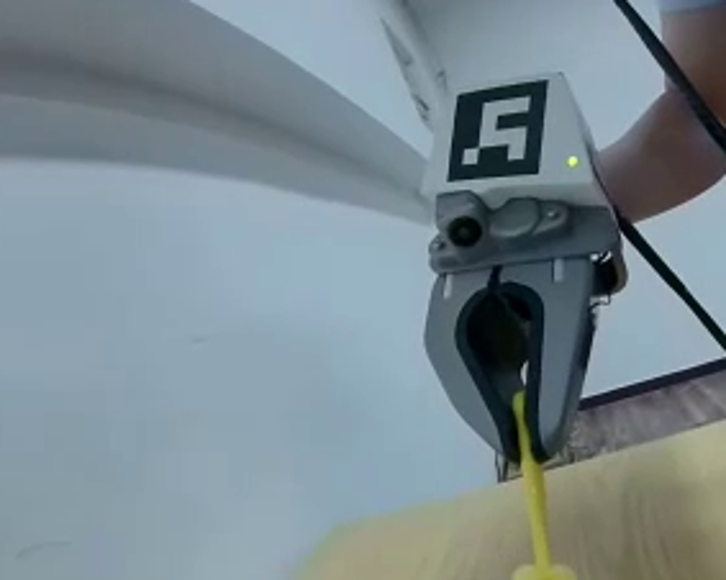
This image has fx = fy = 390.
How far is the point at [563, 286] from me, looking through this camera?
17.5 cm
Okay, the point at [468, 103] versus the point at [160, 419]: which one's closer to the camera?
the point at [468, 103]
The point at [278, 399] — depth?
59.8 cm
